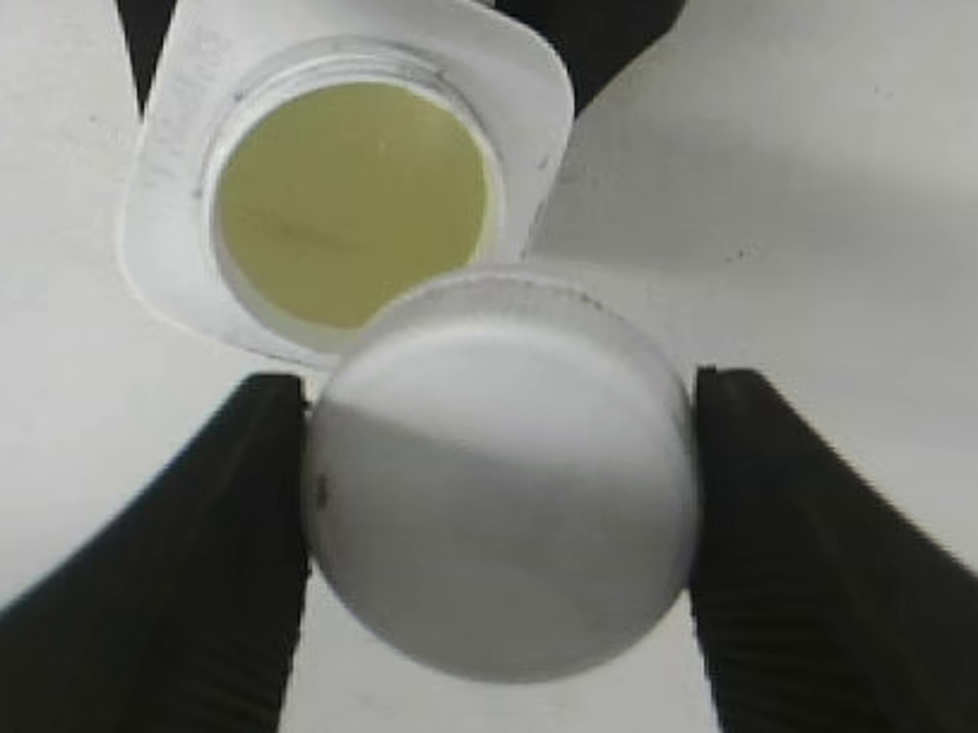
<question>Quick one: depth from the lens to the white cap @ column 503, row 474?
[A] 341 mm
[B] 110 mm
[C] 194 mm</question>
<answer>B</answer>
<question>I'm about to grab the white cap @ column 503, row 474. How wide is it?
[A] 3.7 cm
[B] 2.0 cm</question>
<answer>A</answer>
